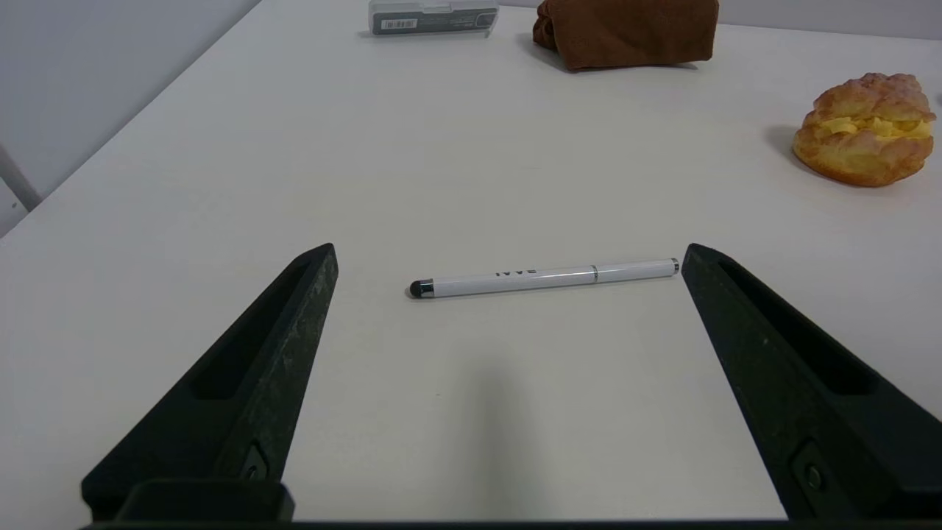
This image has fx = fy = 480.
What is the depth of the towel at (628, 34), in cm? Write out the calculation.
Real size ≈ 16.5 cm
Endpoints: (533, 34), (714, 34)
Size in pixels = 714 - 533 = 181 px
Distance = focal length × real size / size in pixels = 480 × 16.5 / 181 = 43.8 cm
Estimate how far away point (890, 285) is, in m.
0.255
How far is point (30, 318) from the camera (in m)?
0.210
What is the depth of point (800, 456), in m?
0.081
